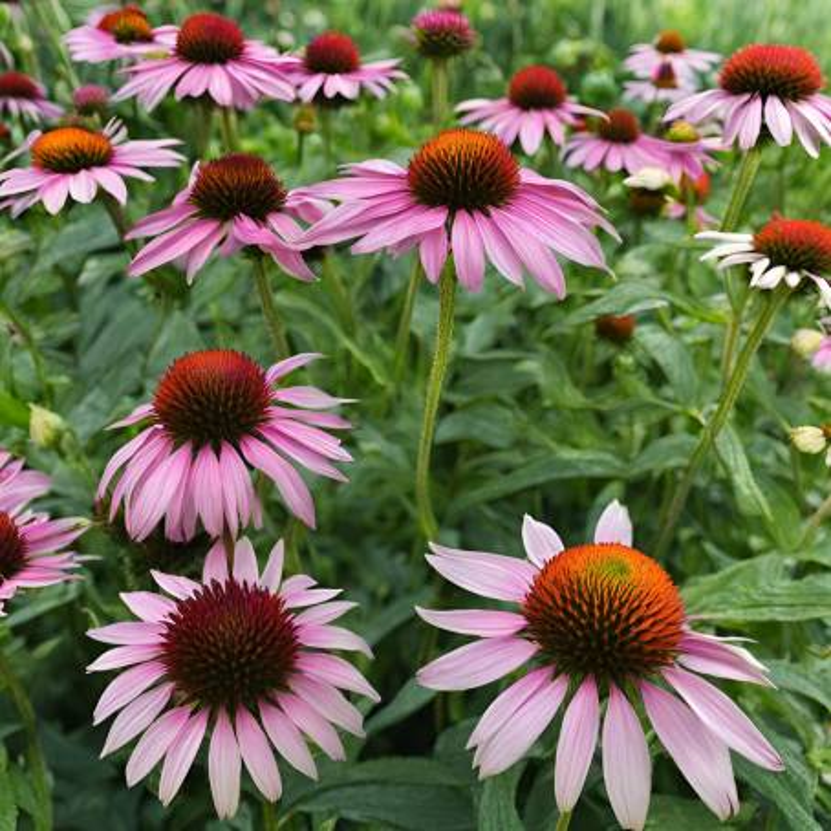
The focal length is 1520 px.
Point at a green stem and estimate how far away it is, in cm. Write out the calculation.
Location: (434, 401)
Endpoints: (423, 533), (449, 259)
Size in pixels = √((449 - 423)² + (533 - 259)²) = 275 px
Physical size ≈ 7.7 cm
Depth = focal length × physical size / size in pixels = 1520 × 7.7 / 275 = 42.6 cm
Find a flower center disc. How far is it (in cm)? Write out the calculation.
Location: (604, 612)
Endpoints: (526, 595), (681, 630)
Size in pixels = √((681 - 526)² + (630 - 595)²) = 159 px
Physical size ≈ 3.7 cm
Depth = focal length × physical size / size in pixels = 1520 × 3.7 / 159 = 35.4 cm
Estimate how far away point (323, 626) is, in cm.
39.0
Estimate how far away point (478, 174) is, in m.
0.415
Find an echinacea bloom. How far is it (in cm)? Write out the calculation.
Location: (593, 659)
Endpoints: (432, 553), (780, 769)
Size in pixels = √((780 - 432)² + (769 - 553)²) = 410 px
Physical size ≈ 9.4 cm
Depth = focal length × physical size / size in pixels = 1520 × 9.4 / 410 = 34.8 cm
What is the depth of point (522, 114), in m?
0.593
